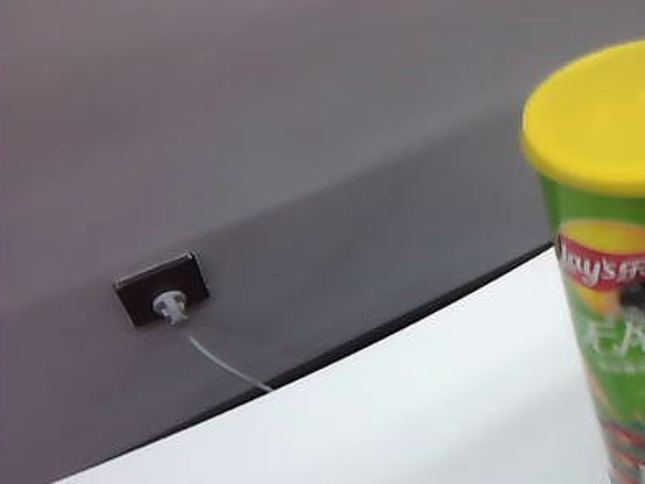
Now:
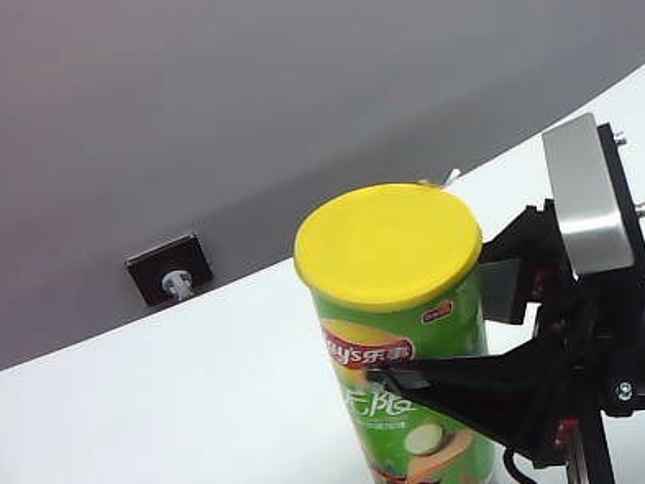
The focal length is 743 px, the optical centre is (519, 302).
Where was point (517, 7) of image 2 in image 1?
[563, 17]
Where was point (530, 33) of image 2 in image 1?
[573, 44]
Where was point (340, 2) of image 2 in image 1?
[375, 12]
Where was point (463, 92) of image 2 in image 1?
[495, 105]
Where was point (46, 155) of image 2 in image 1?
[30, 178]
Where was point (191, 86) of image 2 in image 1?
[200, 102]
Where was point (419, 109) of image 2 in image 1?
[446, 122]
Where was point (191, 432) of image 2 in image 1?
out of view
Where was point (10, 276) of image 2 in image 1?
out of view
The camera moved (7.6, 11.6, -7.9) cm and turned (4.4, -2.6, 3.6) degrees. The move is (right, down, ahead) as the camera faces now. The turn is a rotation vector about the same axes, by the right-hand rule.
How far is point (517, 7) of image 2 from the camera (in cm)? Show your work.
Match in image 1: (563, 17)
Lens distortion: small
Without the rotation = (563, 17) rotated by (-4.4, 2.6, -3.6) degrees = (580, 77)
Disparity in y = 77 - 7 = 70 px
Pixels from centre = 77 - 302 = -225 px
Depth = (focal length · move down - pixels from centre · move ahead) / disparity = (743 · 11.6 - (-225) · (-7.9)) / 70 = (8618.8 - 1777.5) / 70 = 6841.3 / 70 = 97.7 cm
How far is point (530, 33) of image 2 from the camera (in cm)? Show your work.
Match in image 1: (573, 44)
Lens distortion: small
Without the rotation = (573, 44) rotated by (-4.4, 2.6, -3.6) degrees = (591, 102)
Disparity in y = 102 - 33 = 69 px
Pixels from centre = 102 - 302 = -200 px
Depth = (focal length · move down - pixels from centre · move ahead) / disparity = (743 · 11.6 - (-200) · (-7.9)) / 69 = (8618.8 - 1580) / 69 = 7038.8 / 69 = 102.0 cm
